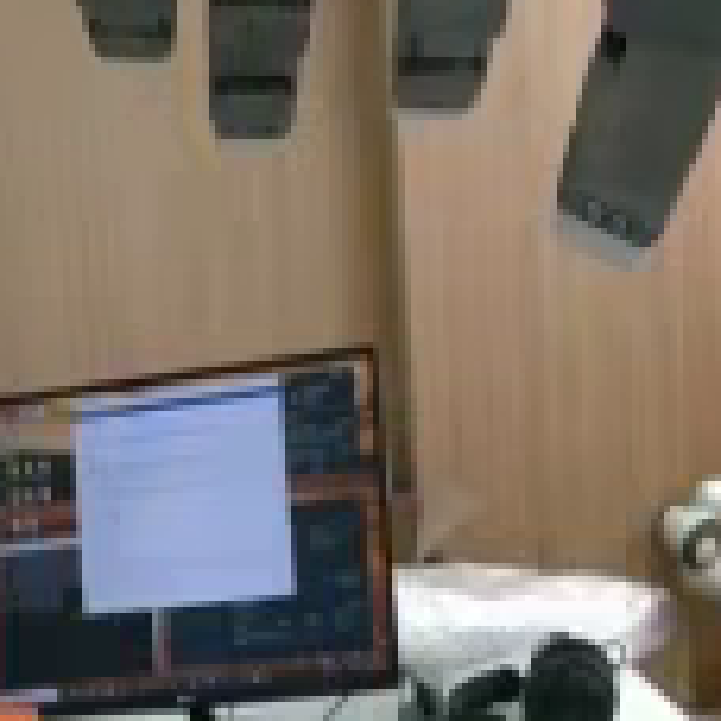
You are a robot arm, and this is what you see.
Estimate the camera's range to pixel 376,47. Use meters. Number only. Answer: 2.80
How far is pixel 660,401 from me, looking through this camera? Use meters. Number only. Answer: 2.82
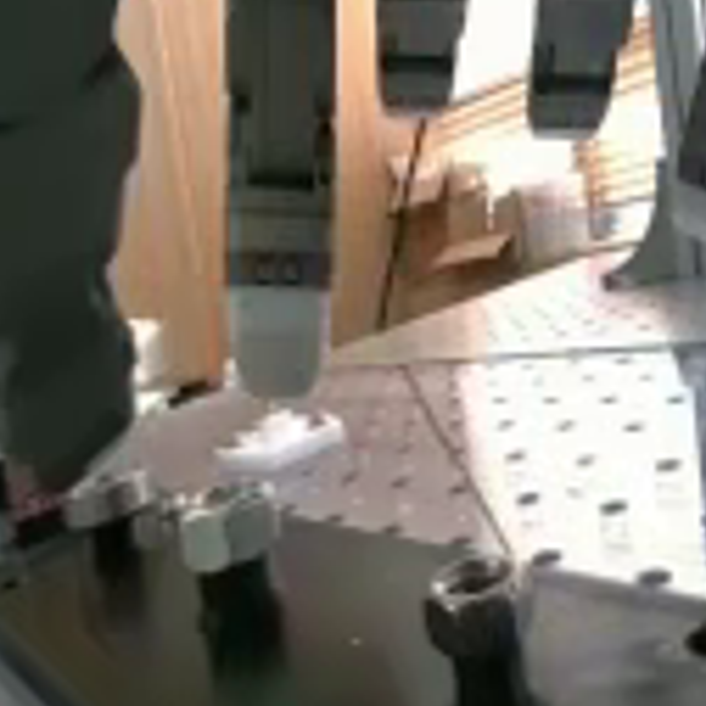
Estimate the camera's range to pixel 619,198. Use meters. Number only. Answer: 2.92
How far is pixel 663,512 from me, looking through this camera? Use meters. Number only. Answer: 0.16
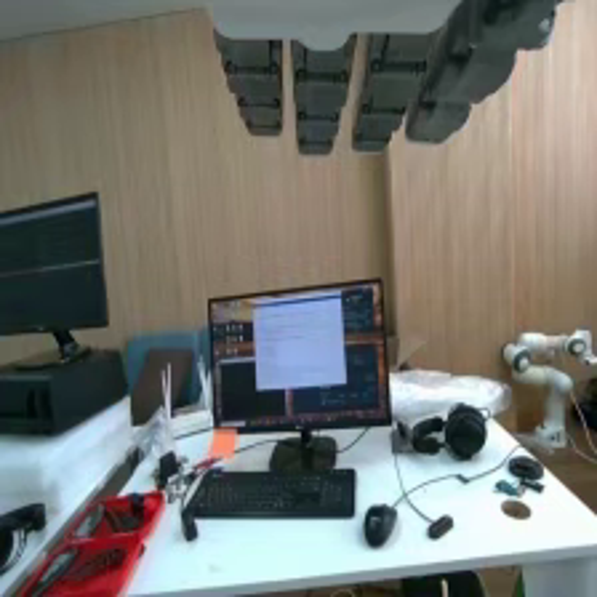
Estimate the camera's range to pixel 17,174. Use meters. Number only. Answer: 2.73
How far is pixel 131,390 from me, looking through this camera? Use meters. Number only. Answer: 2.37
